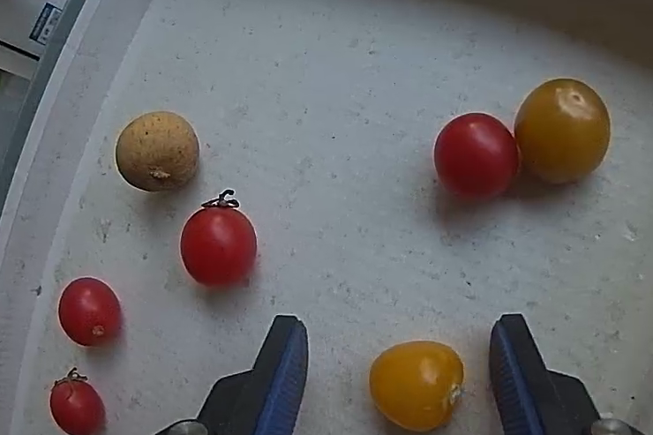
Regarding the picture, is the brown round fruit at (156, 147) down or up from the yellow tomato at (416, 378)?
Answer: up
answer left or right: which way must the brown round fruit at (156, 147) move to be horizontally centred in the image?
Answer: right
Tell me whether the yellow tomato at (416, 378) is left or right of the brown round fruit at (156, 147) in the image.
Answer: right
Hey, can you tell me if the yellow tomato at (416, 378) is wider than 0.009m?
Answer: yes
